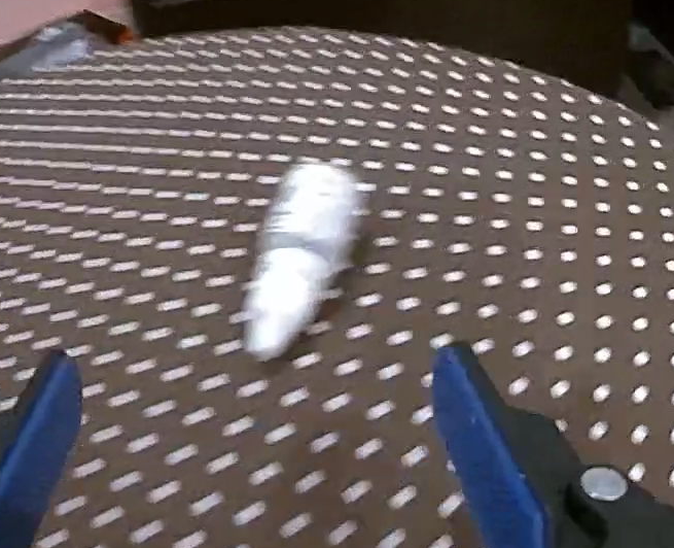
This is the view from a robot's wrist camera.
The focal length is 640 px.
**Question:** How long would a straight line from the spot at (467, 241) to the spot at (4, 521) be? (in meters)
**Answer:** 0.159 m

**Question:** Depth reading at the spot at (4, 521)? (in meters)
**Answer:** 0.072 m

**Question:** Can you tell me which is farther away, the spot at (467, 241) or the spot at (18, 172)?
**Answer:** The spot at (18, 172)

**Question:** What's the as-the-crow-flies distance from the spot at (303, 195) to the spot at (460, 322)? (in meters)
**Answer:** 0.059 m

**Question:** Work out whether the spot at (153, 67) or the spot at (557, 397) is the more distant one.
**Answer:** The spot at (153, 67)

**Question:** how far away is the spot at (303, 195) from the camera in this shot
(in meters)
**Answer:** 0.185 m

